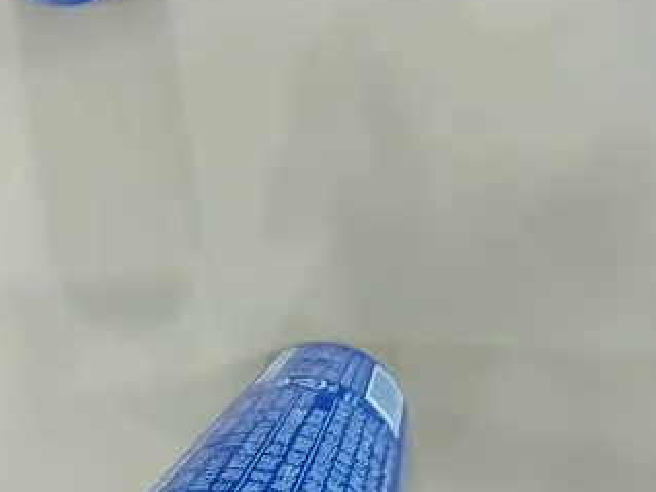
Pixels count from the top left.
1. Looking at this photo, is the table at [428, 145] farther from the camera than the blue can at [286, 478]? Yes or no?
yes
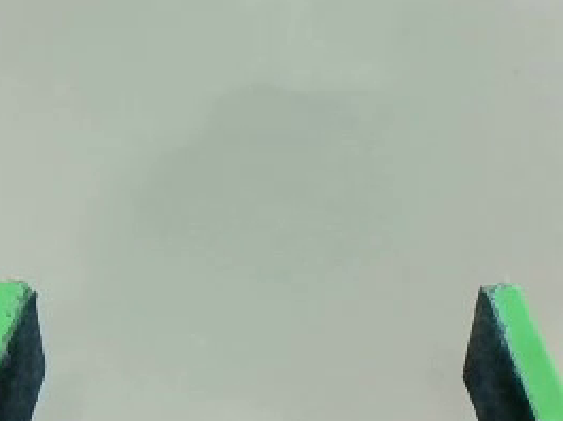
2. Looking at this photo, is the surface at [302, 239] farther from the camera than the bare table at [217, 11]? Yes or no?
yes
